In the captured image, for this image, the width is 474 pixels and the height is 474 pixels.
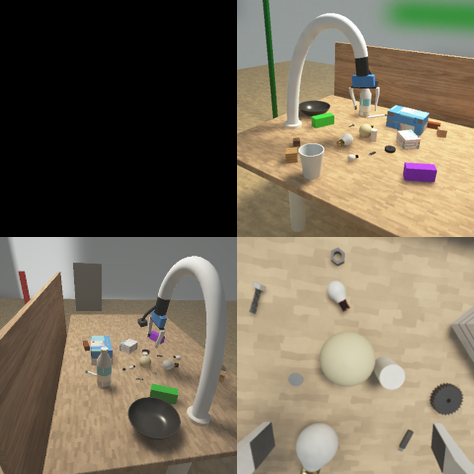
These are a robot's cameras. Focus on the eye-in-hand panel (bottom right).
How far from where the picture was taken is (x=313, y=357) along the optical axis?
25.3 centimetres

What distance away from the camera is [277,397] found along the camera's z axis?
0.260 meters

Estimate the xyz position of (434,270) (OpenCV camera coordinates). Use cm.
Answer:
(10.6, -11.3, 24.0)

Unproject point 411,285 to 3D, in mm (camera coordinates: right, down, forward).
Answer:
(76, -93, 242)

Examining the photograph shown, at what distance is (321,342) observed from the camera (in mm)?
250

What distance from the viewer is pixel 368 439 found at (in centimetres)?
27.7

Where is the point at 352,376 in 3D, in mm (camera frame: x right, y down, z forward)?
(-3, 23, 193)

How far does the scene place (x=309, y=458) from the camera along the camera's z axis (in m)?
0.218

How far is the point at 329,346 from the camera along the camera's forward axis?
0.648 ft

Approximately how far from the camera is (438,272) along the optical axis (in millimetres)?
241

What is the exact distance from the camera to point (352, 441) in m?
0.276

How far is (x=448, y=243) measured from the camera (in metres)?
0.236
